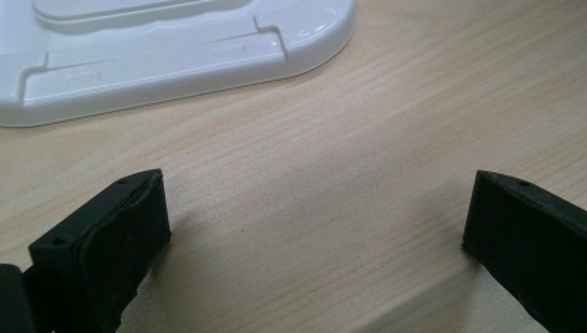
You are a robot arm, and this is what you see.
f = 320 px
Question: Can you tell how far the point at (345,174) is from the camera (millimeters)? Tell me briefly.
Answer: In camera coordinates, the point at (345,174) has a depth of 109 mm.

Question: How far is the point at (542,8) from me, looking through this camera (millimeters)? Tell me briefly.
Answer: In this image, the depth of the point at (542,8) is roughly 148 mm.

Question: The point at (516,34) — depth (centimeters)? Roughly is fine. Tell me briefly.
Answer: Relative to the camera, the point at (516,34) sits at a depth of 14 cm.

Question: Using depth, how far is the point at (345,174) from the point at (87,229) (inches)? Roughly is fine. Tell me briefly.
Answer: distance from the point at (345,174) to the point at (87,229) is roughly 3 in

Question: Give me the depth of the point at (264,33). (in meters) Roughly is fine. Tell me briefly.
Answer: From the lens, the point at (264,33) is about 0.12 m away.

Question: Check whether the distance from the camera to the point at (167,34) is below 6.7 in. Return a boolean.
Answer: True

